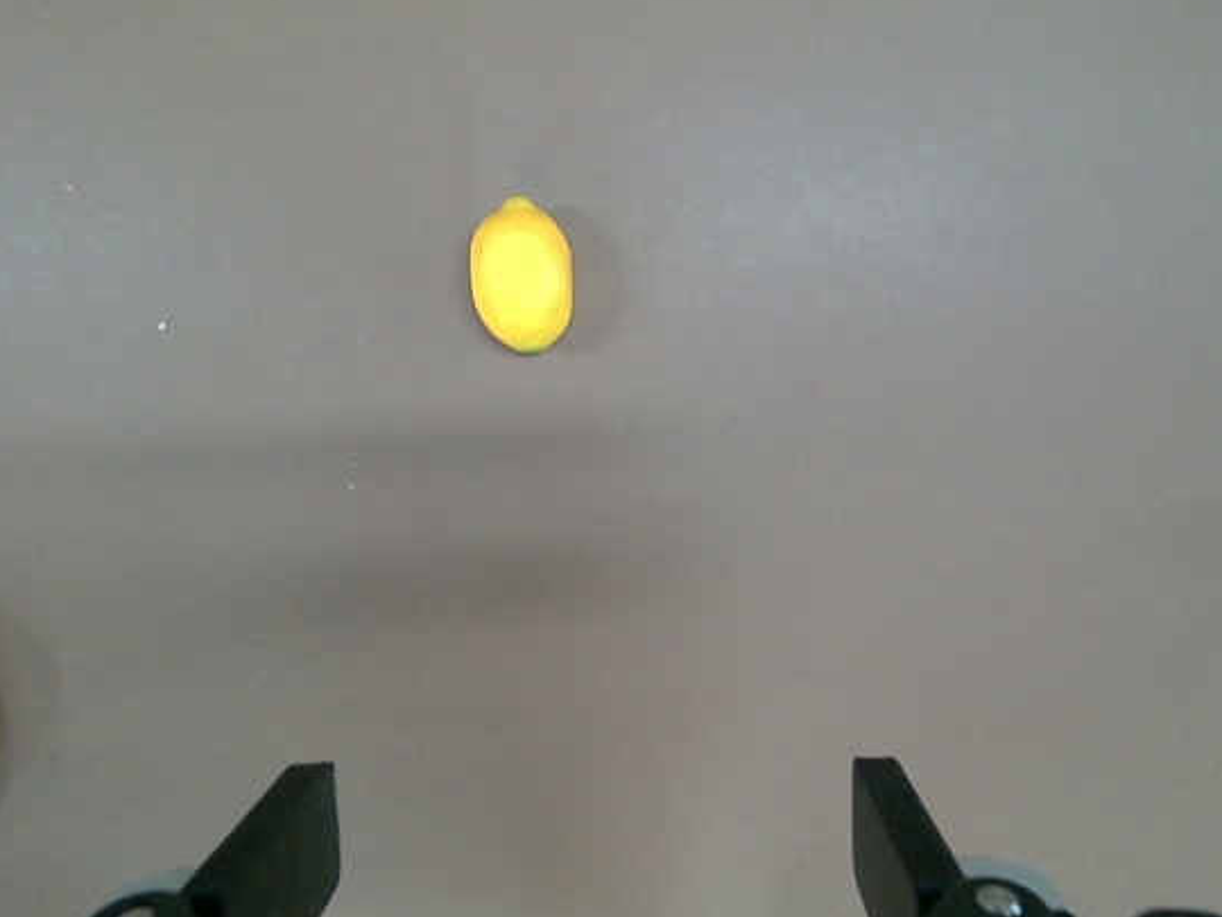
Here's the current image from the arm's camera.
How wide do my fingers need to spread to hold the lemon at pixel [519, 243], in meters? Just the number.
0.058
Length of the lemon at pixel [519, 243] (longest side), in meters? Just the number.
0.089
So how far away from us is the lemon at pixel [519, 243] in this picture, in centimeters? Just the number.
50.0
